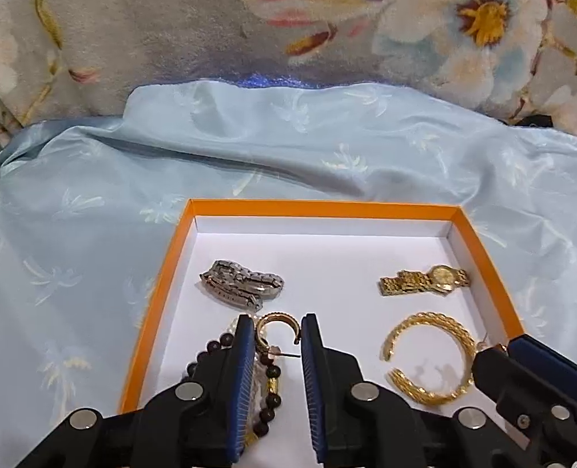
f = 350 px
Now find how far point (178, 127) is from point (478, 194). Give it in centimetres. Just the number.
28

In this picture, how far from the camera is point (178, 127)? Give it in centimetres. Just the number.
31

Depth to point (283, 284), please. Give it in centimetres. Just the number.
23

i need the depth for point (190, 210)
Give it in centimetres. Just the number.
24

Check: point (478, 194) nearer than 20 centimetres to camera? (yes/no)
no

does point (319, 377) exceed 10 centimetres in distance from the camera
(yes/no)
no

